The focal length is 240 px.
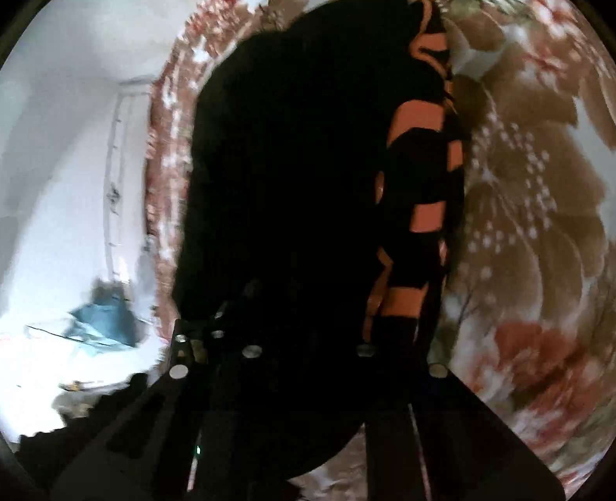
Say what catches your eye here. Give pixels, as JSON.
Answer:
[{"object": "floral bedspread", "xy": [543, 191]}, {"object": "black garment", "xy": [294, 183]}]

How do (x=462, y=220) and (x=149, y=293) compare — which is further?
(x=149, y=293)

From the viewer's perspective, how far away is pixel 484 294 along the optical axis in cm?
13.2

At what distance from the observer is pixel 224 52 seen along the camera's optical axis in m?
0.366

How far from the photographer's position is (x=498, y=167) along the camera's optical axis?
11.7cm

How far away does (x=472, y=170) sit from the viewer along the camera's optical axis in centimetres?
13.1

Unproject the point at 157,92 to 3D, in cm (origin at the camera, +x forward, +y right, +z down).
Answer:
(73.2, -68.0, -70.8)

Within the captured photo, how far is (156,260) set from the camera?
0.852 meters

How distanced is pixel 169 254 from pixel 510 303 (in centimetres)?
84.4

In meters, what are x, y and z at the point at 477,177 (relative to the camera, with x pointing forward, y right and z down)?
(0.129, 0.118, -0.050)

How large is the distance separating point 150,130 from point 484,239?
48.66 inches

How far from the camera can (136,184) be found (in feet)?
2.964

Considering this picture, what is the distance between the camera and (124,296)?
0.951 metres

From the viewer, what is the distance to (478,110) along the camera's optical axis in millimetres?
116

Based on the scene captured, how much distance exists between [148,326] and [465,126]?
4.840 ft

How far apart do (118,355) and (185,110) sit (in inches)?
52.43

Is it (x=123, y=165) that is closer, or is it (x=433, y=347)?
(x=433, y=347)

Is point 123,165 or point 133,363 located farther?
point 133,363
